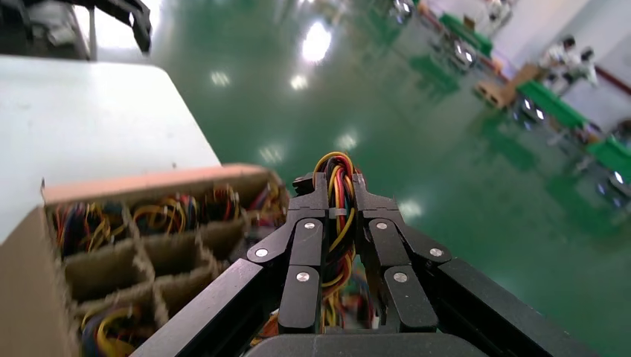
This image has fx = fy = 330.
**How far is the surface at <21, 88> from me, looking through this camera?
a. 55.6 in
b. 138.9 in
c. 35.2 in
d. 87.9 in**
c.

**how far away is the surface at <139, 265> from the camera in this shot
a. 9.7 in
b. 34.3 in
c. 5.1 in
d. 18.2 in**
d.

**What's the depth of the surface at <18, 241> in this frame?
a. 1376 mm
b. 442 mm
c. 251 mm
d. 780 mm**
b.

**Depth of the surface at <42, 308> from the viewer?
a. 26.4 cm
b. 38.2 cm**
b.

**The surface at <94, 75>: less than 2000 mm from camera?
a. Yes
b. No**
a.

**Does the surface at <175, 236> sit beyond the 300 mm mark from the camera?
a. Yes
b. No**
a.

